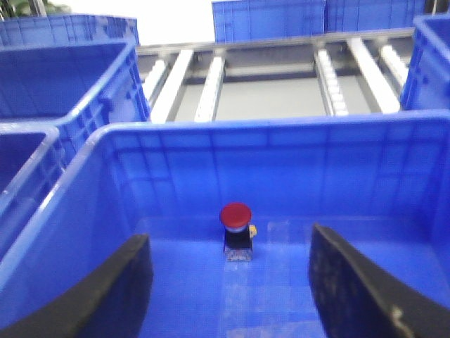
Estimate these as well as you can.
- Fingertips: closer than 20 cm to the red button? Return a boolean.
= false
